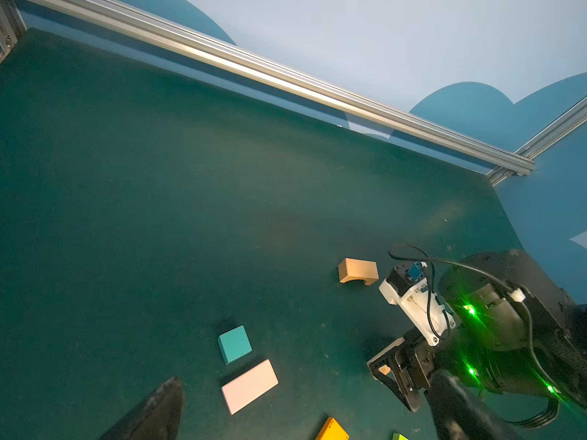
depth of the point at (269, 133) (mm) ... 517
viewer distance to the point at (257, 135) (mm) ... 502
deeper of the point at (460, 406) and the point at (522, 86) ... point at (522, 86)
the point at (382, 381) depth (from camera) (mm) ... 281
